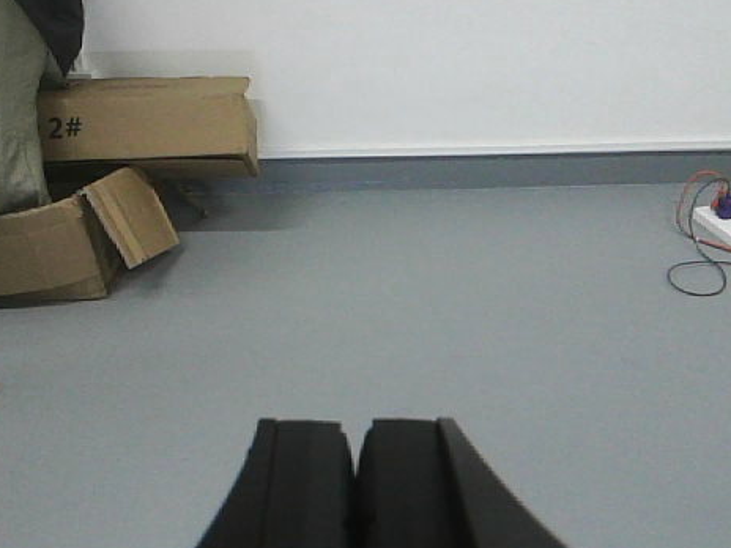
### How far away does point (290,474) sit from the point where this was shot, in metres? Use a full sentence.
The distance between the lens and point (290,474) is 0.11 meters.

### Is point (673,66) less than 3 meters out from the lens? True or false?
True

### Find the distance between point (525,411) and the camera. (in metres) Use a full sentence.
The distance between the lens and point (525,411) is 1.47 meters.

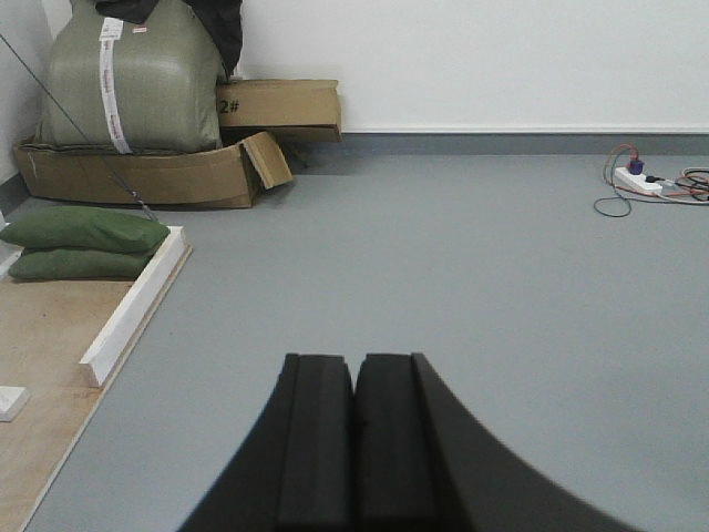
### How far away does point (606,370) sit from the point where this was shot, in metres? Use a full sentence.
The distance between the lens and point (606,370) is 1.37 meters.

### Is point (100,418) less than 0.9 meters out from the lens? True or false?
False

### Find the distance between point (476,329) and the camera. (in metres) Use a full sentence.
The distance between the lens and point (476,329) is 1.51 meters.

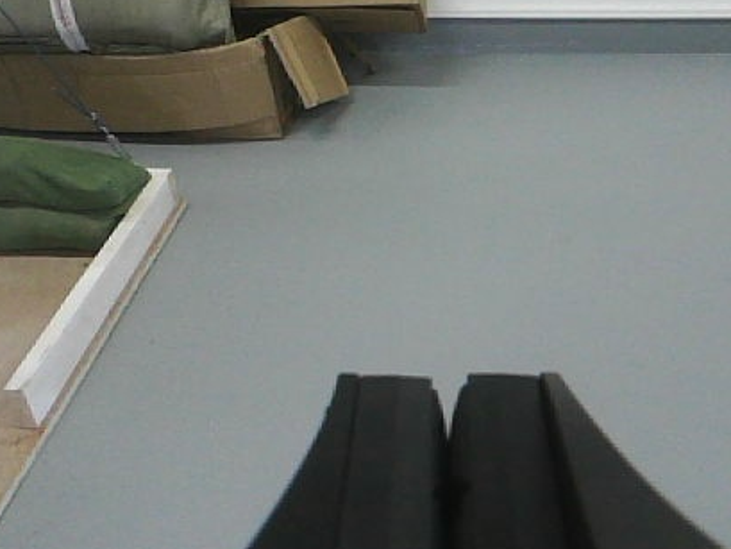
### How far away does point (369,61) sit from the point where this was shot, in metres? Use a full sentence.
The distance between the lens and point (369,61) is 2.49 meters.

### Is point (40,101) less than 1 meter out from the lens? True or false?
False

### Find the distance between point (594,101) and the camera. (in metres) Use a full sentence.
The distance between the lens and point (594,101) is 2.22 meters.

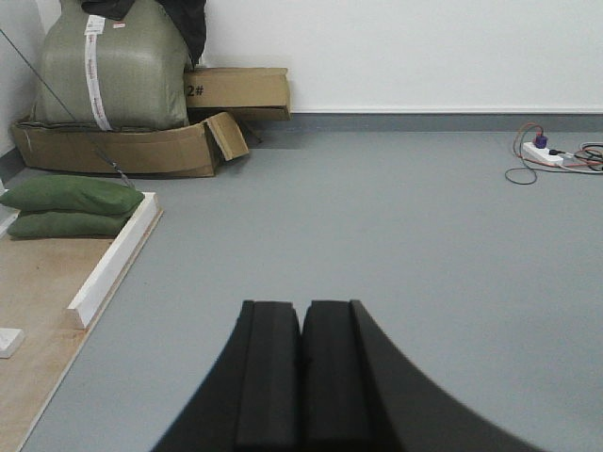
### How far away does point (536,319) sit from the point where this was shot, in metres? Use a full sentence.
The distance between the lens and point (536,319) is 1.35 meters.

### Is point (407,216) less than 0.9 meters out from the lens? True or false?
False

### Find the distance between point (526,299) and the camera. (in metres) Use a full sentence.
The distance between the lens and point (526,299) is 1.42 meters.

